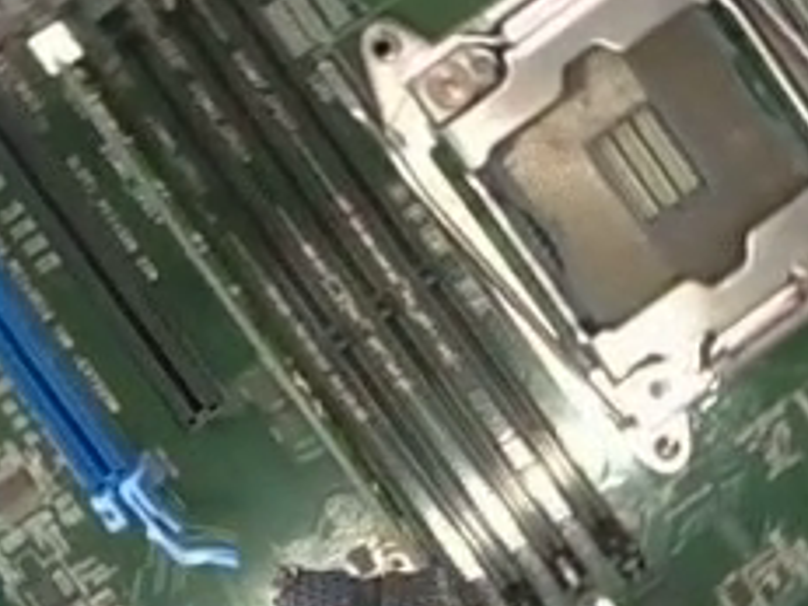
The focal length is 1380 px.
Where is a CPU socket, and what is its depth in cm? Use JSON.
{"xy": [666, 176], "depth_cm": 26.5}
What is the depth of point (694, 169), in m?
0.27
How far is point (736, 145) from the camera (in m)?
0.27
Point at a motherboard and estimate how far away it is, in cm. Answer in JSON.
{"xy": [449, 89], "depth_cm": 26.0}
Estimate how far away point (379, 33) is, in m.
0.26
